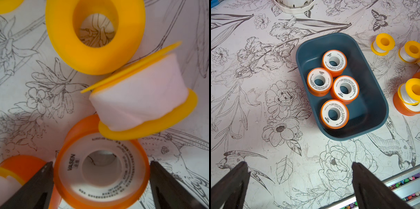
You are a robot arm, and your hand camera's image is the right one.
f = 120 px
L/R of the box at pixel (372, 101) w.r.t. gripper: right
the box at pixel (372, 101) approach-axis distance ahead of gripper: 20.1 cm
